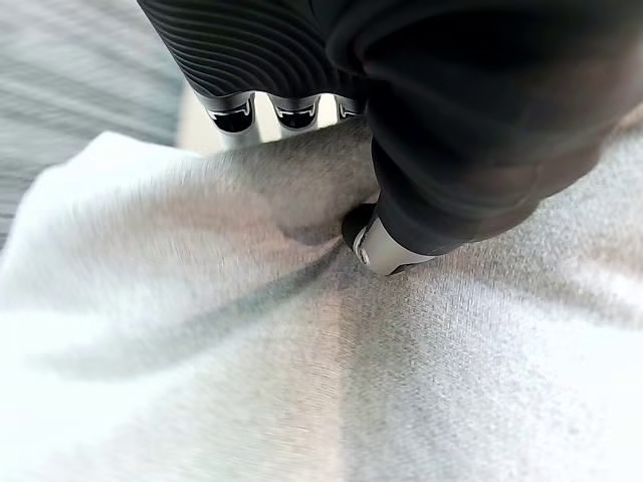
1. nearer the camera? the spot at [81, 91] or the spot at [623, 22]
The spot at [623, 22].
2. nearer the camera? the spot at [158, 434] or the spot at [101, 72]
The spot at [158, 434].
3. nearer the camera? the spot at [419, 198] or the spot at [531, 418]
The spot at [419, 198].
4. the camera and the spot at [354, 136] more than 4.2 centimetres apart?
Yep.
